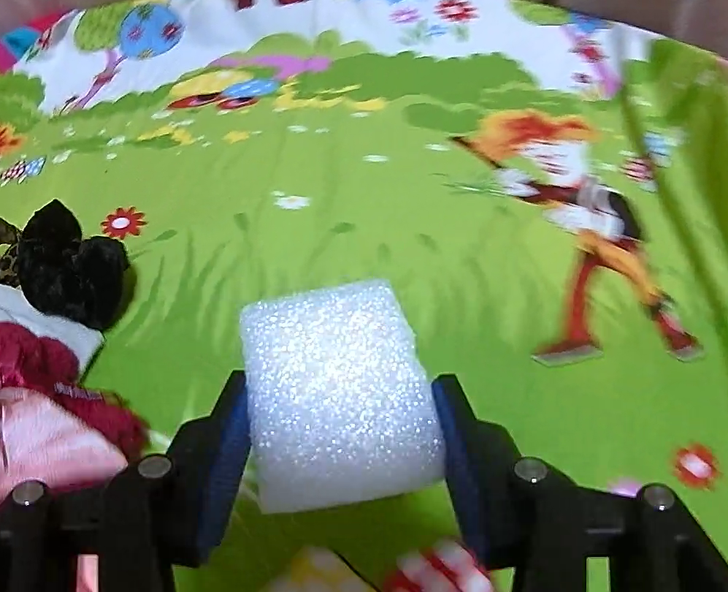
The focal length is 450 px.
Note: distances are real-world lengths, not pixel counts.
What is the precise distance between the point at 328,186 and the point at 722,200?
305 millimetres

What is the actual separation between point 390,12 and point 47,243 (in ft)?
1.44

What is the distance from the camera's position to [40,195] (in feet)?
1.03

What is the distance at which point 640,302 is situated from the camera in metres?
0.25

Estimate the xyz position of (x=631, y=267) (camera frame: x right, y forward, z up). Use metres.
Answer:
(0.179, 0.262, 0.016)

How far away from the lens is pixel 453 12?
1.460ft

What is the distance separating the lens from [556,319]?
24.1cm

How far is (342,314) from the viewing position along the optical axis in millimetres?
111

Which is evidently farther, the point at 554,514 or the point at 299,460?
the point at 299,460

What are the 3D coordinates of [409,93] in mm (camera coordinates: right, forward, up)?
(44, 393, 190)

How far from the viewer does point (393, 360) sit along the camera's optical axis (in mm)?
107

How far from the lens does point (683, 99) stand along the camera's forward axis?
296 mm

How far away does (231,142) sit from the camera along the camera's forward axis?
34.5 cm

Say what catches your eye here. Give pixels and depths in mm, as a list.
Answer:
- white foam block (338, 395): 102 mm
- black velvet scrunchie (68, 263): 225 mm

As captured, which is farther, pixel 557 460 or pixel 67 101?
pixel 67 101

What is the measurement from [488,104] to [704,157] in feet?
0.68

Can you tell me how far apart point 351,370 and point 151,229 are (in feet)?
0.78

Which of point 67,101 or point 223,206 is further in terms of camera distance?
point 67,101
